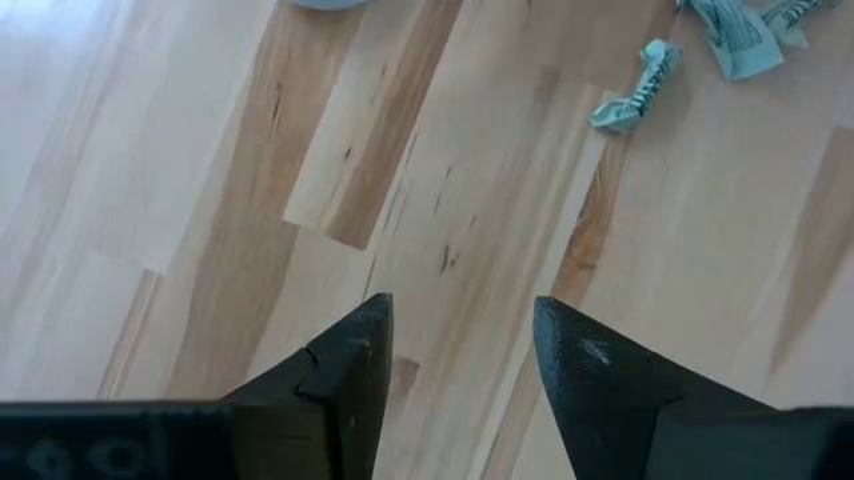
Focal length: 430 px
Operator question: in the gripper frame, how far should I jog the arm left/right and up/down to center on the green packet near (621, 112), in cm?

Right by 7.5 cm; up by 4.5 cm

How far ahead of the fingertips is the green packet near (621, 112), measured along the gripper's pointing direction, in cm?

10.6 cm

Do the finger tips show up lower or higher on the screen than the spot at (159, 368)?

Higher

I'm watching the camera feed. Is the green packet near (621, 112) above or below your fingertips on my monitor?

Above

